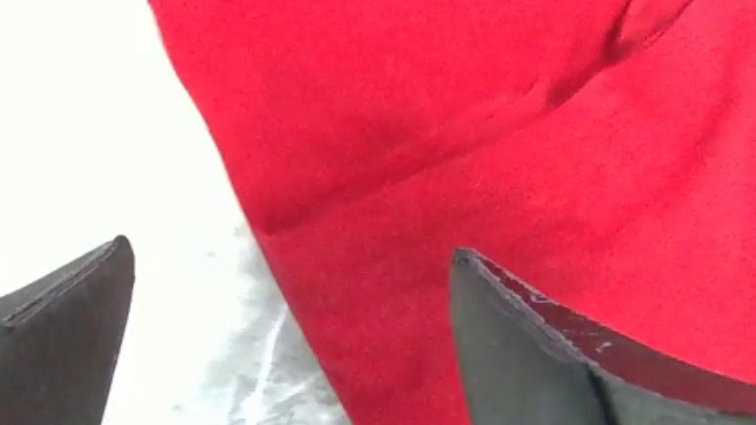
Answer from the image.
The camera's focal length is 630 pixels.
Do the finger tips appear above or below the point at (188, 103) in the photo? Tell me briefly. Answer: In the photo, the finger tips are below the point at (188, 103).
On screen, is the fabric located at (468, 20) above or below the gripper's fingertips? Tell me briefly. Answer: In the frame, the fabric located at (468, 20) is above the gripper's fingertips.
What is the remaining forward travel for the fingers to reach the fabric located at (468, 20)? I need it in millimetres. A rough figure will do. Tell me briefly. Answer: That'd be 146 mm.
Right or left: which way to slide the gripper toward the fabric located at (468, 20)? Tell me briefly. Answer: Should be right.
